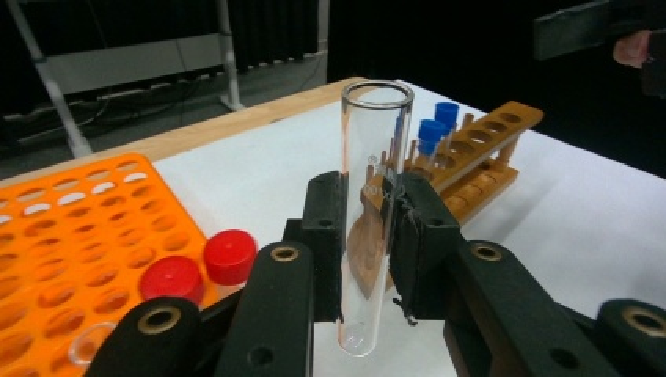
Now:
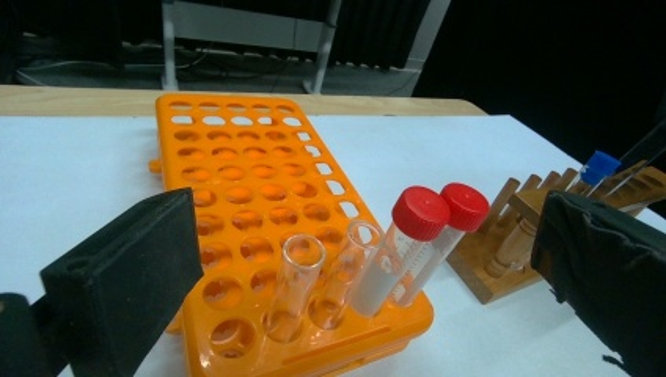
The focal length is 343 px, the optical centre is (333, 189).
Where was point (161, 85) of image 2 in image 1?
[69, 149]
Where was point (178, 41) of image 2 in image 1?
[71, 97]
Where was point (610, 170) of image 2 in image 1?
[438, 137]
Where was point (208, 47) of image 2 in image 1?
[107, 93]
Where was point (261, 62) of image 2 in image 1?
[172, 90]
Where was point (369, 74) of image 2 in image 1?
[286, 68]
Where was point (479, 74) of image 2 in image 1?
[380, 40]
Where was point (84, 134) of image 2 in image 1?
out of view
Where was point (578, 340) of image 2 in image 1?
hidden
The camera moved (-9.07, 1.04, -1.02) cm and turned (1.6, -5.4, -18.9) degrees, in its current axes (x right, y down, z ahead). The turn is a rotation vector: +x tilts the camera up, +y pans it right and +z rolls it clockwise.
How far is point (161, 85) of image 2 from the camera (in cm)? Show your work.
Match in image 1: (69, 149)
Lens distortion: small
Without the rotation = (69, 149) rotated by (-1.6, 5.4, 18.9) degrees = (141, 88)
Disparity in x = 141 - 161 = -20 px
Pixels from centre = 141 - 333 = -192 px
Depth = (focal length * move right - pixels from centre * move ahead) / disparity = (343 * (-9.07) - (-192) * (-1.02)) / (-20) = (-3111.01 - 195.84) / (-20) = -3306.85 / (-20) = 165.3 cm
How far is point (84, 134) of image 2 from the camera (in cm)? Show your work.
Match in image 1: out of view, so can't triangulate
Estimated depth: about 29.3 cm
